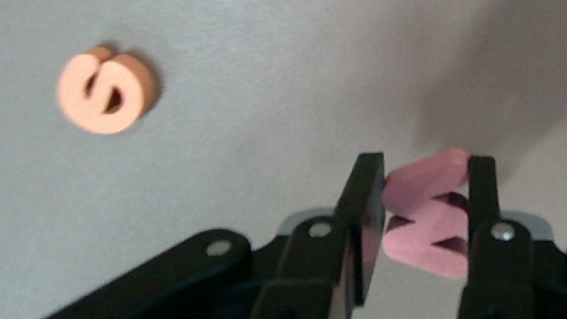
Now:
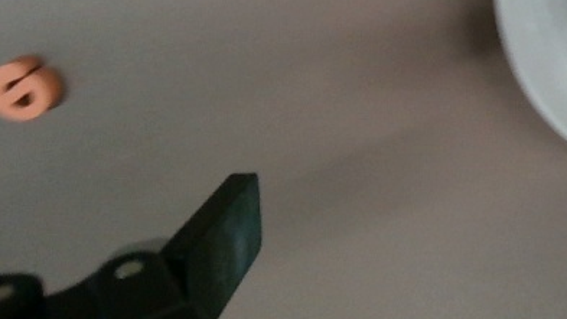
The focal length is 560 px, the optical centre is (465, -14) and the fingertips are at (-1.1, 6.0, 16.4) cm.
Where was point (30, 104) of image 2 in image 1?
[123, 104]
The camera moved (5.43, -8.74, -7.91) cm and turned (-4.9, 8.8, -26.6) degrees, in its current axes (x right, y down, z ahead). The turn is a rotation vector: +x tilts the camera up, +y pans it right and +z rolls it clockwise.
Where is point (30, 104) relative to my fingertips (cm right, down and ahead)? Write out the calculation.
Same point in image 1: (123, 104)
Lens distortion: small
With the camera's turn undone = (123, 104) rotated by (4.9, -8.8, 26.6) degrees = (-13, -138)
Shift in y = -138 - 104 = -242 px
Pixels from centre = -138 - (-14) = -124 px
Depth = (focal length * move down - pixels from centre * move ahead) / shift = (560 * (-8.74) - (-124) * (-7.91)) / (-242) = (-4894.4 - 980.84) / (-242) = -5875.24 / (-242) = 24.3 cm
Right of the camera: about -19.1 cm
Down from the camera: about 5.2 cm
Offset = (right, down, depth) - fingertips = (-19.1, 5.2, 24.3) - (-1.1, 6.0, 16.4) = (-18.0, -0.8, 7.9) cm
Between the fingers? no
